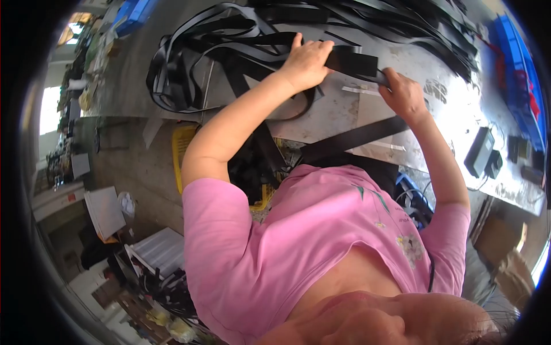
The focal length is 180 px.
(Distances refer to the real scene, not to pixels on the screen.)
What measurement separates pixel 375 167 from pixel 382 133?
0.099 metres

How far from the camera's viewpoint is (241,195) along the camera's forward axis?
258 millimetres

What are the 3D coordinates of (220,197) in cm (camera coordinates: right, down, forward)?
(-9.1, 3.4, 21.3)

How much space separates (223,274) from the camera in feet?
0.465

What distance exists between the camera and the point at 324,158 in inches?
17.88

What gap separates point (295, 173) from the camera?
48.4cm

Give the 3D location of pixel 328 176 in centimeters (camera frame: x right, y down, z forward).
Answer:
(7.8, 1.1, 36.2)

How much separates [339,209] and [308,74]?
22.1 cm

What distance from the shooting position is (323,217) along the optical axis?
0.769 feet

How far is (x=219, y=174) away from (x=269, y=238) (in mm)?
124

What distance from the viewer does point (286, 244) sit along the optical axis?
0.194m

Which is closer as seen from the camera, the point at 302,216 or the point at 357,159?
the point at 302,216

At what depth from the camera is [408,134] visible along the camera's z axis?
1.173 feet

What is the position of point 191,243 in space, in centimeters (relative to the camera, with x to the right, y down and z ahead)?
(-11.4, 8.2, 16.6)

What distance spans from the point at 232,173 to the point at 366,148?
70.5 cm

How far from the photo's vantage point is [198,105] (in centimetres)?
43.4

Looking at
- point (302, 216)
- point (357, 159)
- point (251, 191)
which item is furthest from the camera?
point (251, 191)

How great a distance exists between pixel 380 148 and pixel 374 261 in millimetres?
281

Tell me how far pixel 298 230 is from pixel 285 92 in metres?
0.210

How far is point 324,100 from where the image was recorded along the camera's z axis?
38.0cm

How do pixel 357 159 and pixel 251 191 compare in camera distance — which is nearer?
pixel 357 159

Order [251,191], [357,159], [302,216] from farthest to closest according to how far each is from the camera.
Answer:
1. [251,191]
2. [357,159]
3. [302,216]
